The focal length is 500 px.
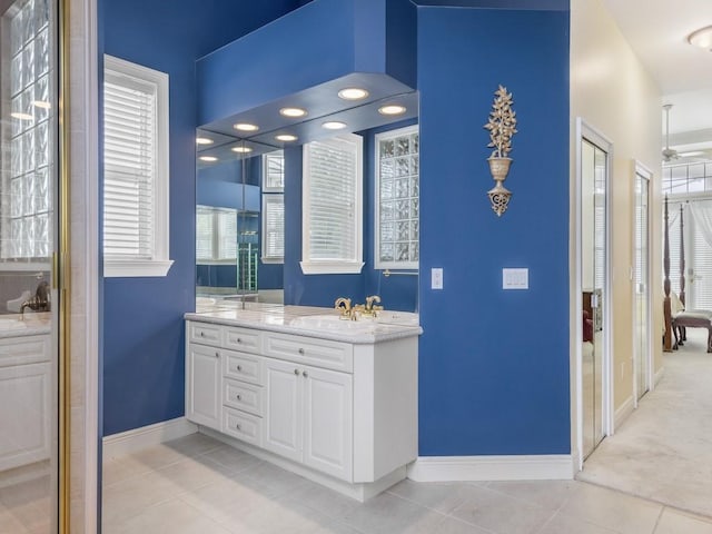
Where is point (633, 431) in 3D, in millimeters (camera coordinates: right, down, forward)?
(2021, 1195, 3666)

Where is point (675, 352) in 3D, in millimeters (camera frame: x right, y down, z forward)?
(4444, 1183, 6996)

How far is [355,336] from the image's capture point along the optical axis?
8.39 ft

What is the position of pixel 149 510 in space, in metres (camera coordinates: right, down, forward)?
(-1.03, 1.21, 2.51)

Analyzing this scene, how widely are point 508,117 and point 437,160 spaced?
459mm

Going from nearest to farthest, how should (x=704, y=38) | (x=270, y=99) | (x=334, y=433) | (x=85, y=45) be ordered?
1. (x=85, y=45)
2. (x=334, y=433)
3. (x=270, y=99)
4. (x=704, y=38)

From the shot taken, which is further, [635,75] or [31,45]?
[635,75]

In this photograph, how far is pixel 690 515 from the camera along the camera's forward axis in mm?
2445

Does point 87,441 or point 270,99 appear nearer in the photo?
point 87,441

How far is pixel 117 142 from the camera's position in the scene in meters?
3.27

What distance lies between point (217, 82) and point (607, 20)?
2760 mm

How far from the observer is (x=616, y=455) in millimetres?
3178

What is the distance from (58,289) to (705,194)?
10564 mm

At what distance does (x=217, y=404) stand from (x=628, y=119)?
3.84 meters

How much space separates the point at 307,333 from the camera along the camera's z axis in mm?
2764

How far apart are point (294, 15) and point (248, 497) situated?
2.73 meters

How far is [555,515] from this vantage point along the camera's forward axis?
2439 mm

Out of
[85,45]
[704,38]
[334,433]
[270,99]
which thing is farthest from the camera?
[704,38]

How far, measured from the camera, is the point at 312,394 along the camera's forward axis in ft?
9.02

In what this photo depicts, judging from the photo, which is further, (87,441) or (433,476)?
(433,476)

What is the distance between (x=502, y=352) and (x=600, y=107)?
6.02 ft

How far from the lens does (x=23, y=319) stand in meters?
1.67

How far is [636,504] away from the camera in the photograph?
2559mm
